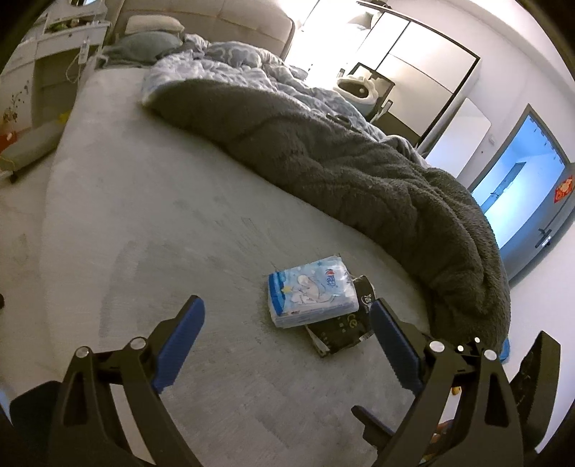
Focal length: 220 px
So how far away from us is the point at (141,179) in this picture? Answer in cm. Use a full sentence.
Measured from the camera, the point at (141,179) is 22.3 cm away.
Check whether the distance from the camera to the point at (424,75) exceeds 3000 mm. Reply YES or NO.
NO
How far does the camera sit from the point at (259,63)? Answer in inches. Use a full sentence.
From the lens, the point at (259,63) is about 42.7 in away.
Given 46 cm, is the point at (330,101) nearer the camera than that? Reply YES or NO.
NO
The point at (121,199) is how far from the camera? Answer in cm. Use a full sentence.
The point at (121,199) has a depth from the camera of 19.4 cm.
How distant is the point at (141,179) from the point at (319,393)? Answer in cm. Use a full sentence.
In the real scene, the point at (319,393) and the point at (141,179) are separated by 30.0 cm, point to point.
